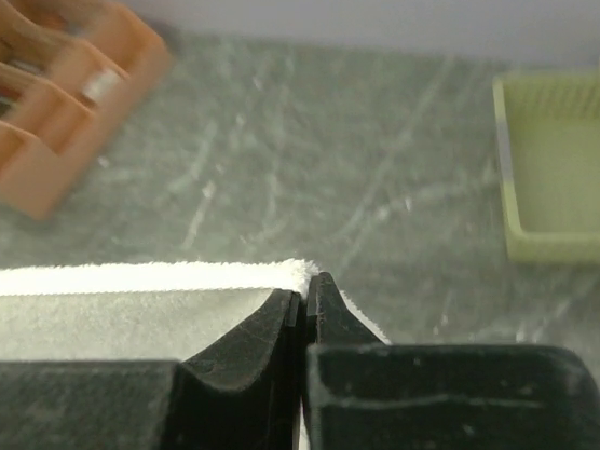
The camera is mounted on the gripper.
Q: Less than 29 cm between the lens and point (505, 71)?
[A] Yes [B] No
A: [B] No
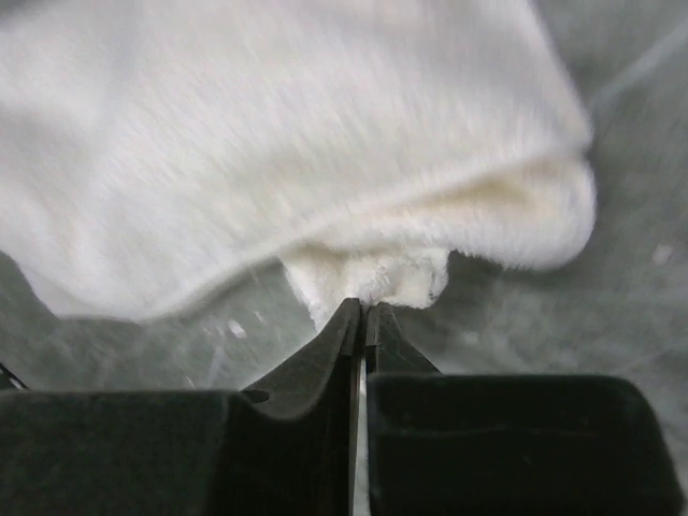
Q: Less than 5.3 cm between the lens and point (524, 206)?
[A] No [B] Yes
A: [A] No
